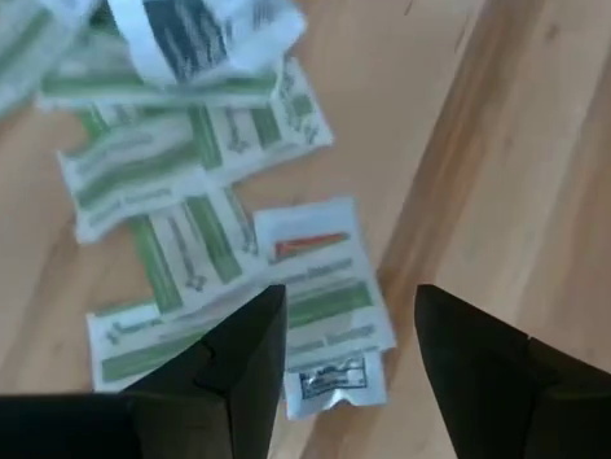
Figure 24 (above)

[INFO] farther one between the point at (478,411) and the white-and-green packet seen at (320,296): the white-and-green packet seen at (320,296)
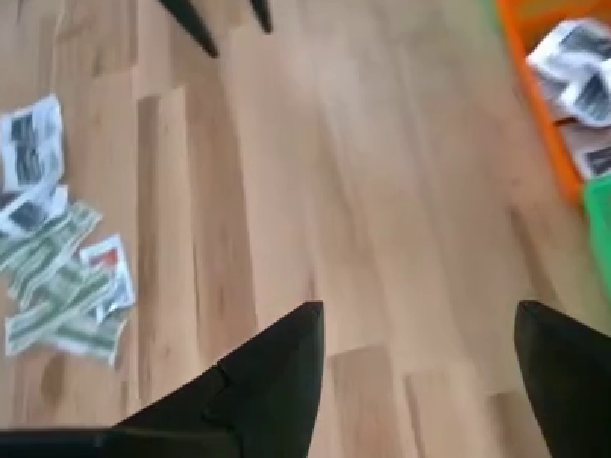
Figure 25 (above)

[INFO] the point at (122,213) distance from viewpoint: 40.4 cm
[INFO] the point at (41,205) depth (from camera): 42.0 cm
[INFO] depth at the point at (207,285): 35.7 cm
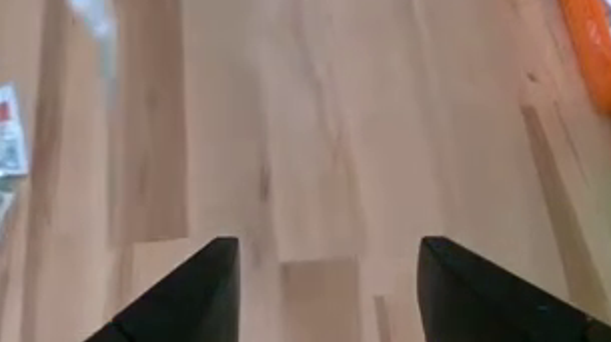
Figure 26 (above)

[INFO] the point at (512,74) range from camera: 35.2 cm
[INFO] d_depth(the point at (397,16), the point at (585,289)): 6.4 cm
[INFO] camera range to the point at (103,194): 34.1 cm
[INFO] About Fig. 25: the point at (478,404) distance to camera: 27.2 cm
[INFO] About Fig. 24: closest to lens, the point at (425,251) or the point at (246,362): the point at (246,362)
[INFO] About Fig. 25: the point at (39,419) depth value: 35.9 cm
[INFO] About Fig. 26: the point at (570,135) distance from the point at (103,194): 24.4 cm
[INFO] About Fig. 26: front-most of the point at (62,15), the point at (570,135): the point at (570,135)
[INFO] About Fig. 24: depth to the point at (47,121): 14.3 cm
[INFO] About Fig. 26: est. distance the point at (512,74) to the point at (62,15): 26.5 cm
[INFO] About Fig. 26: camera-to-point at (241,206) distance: 33.4 cm
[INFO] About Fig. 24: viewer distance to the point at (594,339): 12.2 cm
